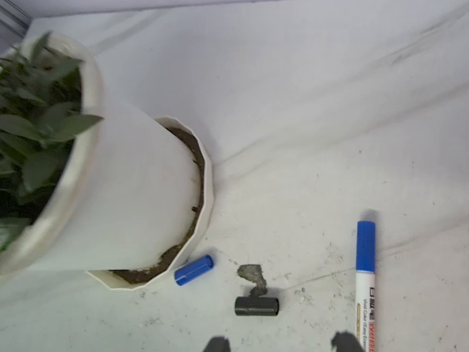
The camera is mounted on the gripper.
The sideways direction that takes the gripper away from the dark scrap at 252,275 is right.
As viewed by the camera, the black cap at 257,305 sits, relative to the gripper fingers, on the left.
